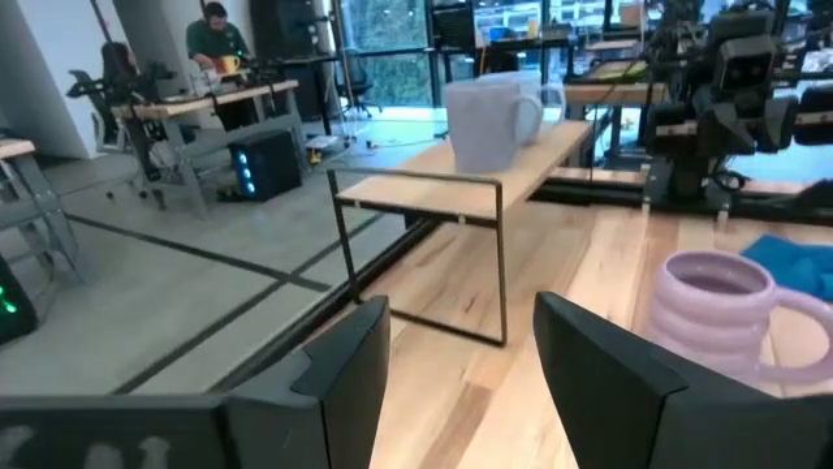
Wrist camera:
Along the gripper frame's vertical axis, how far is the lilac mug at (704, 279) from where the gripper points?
10.6 centimetres down
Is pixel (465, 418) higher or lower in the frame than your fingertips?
lower
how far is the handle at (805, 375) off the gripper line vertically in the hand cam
16.1 centimetres down
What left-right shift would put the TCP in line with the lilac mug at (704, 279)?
24.3 centimetres to the right
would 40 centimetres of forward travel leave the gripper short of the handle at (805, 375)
nope
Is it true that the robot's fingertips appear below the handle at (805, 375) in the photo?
nope
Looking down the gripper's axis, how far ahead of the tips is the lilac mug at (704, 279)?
24.5 centimetres
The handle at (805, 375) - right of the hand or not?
yep
